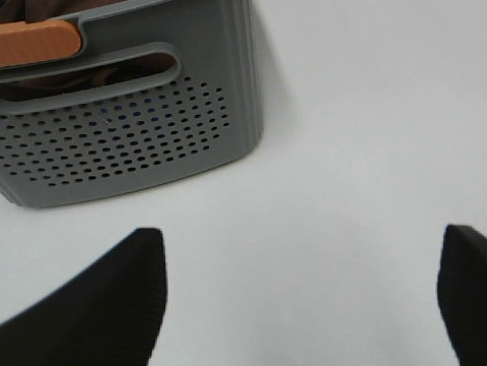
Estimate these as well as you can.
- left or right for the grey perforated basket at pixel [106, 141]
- left
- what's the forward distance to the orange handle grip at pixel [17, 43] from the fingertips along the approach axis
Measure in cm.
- 19.1 centimeters
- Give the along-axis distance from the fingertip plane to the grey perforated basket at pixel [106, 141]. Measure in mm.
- 252 millimeters
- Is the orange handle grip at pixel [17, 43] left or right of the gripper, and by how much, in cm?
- left by 16.1 centimeters
